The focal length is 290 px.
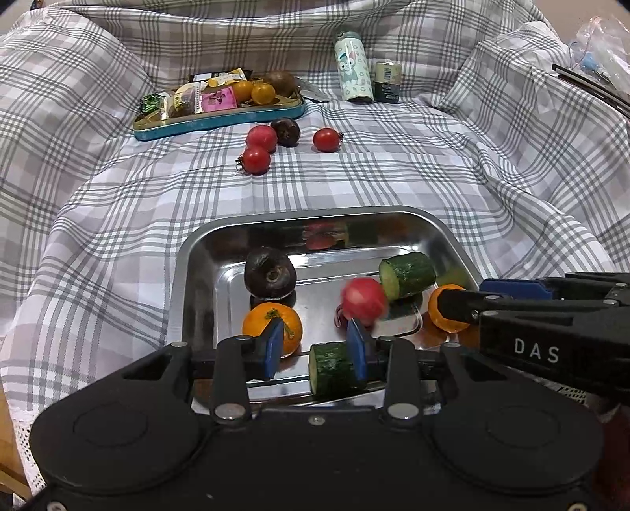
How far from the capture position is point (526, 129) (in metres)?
0.360

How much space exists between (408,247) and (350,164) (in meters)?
0.139

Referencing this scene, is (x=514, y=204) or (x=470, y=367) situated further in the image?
(x=514, y=204)

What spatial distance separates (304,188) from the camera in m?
0.317

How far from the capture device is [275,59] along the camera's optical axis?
0.542 metres

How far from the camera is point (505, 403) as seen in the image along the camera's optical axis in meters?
0.055

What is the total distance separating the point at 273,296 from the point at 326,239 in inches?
3.21

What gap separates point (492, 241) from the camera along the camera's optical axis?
0.972 ft

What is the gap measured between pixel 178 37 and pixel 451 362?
0.672m

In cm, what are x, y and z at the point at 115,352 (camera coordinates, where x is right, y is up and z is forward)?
(-13.1, -6.2, 14.8)

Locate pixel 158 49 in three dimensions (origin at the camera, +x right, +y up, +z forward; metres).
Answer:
(-0.344, 0.445, 0.443)

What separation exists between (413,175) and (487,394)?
0.328 metres

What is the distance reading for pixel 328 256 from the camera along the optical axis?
276 mm

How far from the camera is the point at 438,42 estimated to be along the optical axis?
1.526 ft

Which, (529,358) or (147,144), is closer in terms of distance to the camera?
(529,358)

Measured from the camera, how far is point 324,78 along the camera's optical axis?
0.568 meters

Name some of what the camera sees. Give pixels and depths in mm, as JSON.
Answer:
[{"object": "steel tray", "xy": [315, 212], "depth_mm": 269}, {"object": "dark round fruit", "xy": [270, 271], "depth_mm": 227}, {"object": "printed bottle", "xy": [352, 67], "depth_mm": 494}, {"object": "small can", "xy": [388, 81], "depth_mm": 517}]

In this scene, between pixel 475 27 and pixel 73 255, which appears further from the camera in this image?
pixel 475 27
